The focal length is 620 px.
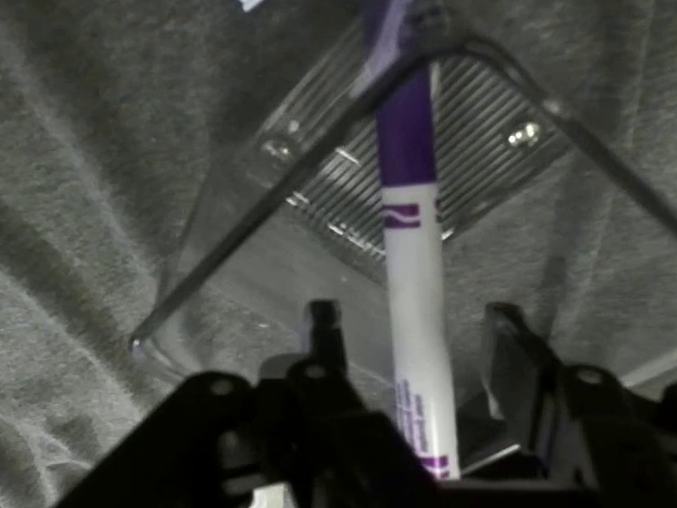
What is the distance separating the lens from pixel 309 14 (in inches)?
6.81

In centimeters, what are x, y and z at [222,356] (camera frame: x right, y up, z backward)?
(-5.0, -4.4, -26.4)

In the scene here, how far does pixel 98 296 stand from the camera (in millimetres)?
243

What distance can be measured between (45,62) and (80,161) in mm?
34

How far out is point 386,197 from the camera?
15.9 centimetres

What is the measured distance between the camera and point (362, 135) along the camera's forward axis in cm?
19.4

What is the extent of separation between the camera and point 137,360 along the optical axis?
26.6 cm

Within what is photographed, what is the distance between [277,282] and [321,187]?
0.048 m

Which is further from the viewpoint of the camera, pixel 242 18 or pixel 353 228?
pixel 353 228

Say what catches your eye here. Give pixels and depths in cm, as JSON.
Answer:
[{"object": "marker", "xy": [416, 282], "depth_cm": 15.9}]

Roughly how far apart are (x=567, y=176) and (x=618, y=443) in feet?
0.402

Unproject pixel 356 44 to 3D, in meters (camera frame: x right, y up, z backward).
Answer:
(0.005, 0.059, -0.178)

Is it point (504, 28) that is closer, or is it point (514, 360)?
point (514, 360)

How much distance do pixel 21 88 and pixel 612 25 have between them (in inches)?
6.71

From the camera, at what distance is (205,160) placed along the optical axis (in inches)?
7.98

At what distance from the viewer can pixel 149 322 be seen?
0.827 ft

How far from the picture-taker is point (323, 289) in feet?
0.780
